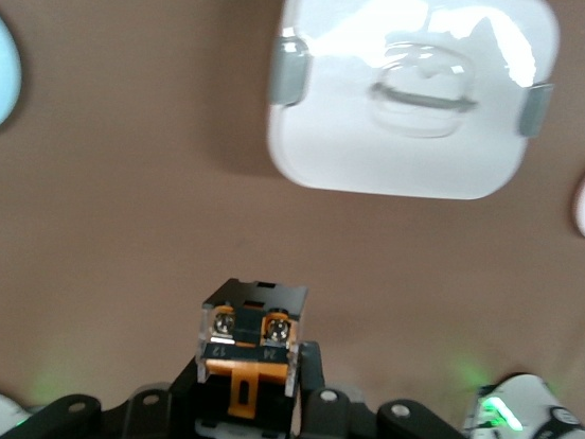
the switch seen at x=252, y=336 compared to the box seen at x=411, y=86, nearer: switch
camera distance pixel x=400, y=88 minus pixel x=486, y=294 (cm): -35.4
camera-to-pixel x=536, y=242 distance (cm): 78.7
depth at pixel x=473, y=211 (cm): 72.3
